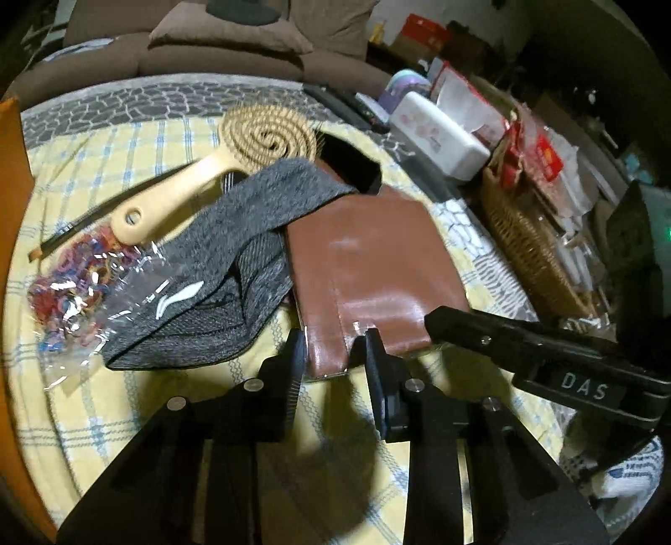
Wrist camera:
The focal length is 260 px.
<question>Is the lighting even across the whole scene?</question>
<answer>No, the middle is brighter and the edges are dark.</answer>
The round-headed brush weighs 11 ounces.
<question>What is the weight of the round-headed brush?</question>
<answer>11 ounces.</answer>
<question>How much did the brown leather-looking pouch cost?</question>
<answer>Can't tell from the photo.</answer>
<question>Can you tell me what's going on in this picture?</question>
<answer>A black gripper reaches towards a pile of items on a yellow checked cloth, including a brown leather-like pouch, a grey fabric item, a brush and a bag of colourful bands, with a sofa and a cluttered basket behind.</answer>
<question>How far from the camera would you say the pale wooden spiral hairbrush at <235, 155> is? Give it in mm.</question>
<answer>160 mm.</answer>
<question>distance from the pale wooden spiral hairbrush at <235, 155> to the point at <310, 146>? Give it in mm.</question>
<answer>75 mm.</answer>
